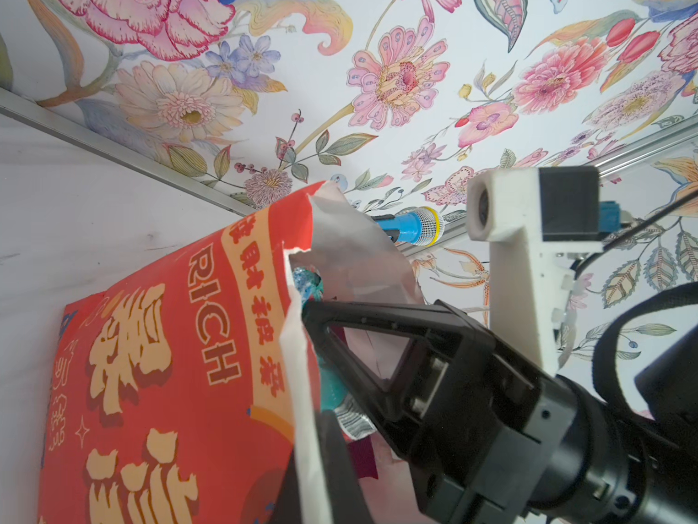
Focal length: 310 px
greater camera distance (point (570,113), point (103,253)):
Point (570,113).
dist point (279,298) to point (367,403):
7.8cm.
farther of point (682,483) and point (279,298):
Point (682,483).
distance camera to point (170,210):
37.0cm.
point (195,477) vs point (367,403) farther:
Point (367,403).
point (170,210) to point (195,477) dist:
33.0cm.
